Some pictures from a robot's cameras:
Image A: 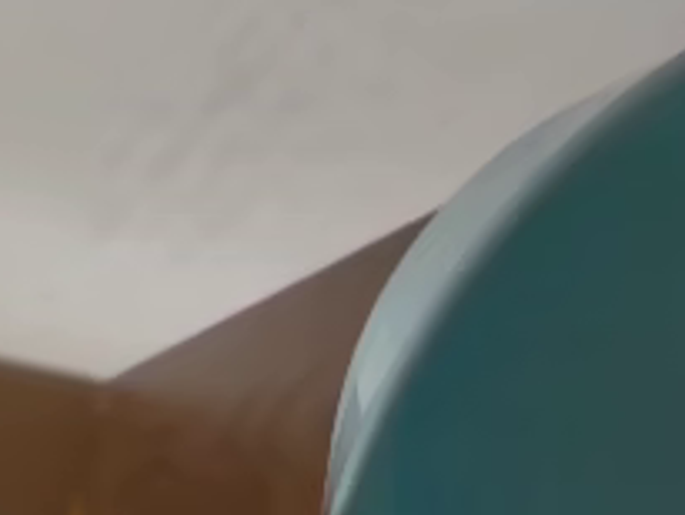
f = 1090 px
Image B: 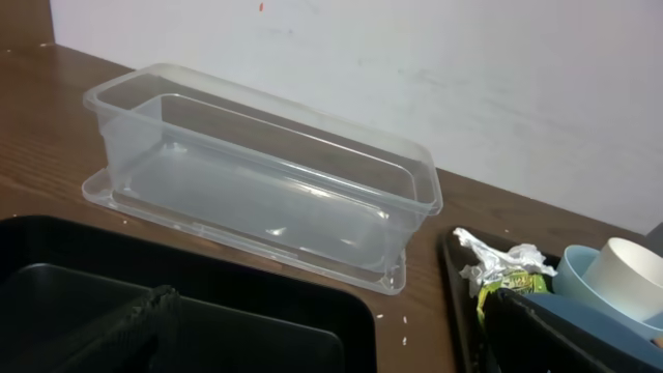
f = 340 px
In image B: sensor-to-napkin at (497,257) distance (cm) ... 35.4
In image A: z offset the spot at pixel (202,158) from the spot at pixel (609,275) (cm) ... 42.8
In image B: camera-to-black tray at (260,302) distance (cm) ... 26.2
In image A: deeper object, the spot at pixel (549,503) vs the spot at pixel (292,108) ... spot at pixel (292,108)
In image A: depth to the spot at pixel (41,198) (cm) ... 67.0
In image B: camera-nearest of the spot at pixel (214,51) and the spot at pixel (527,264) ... spot at pixel (527,264)
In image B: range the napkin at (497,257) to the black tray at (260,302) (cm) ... 24.9
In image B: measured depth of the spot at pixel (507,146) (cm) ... 59.9
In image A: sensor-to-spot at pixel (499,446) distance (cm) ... 13.4
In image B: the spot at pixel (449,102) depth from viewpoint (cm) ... 57.0
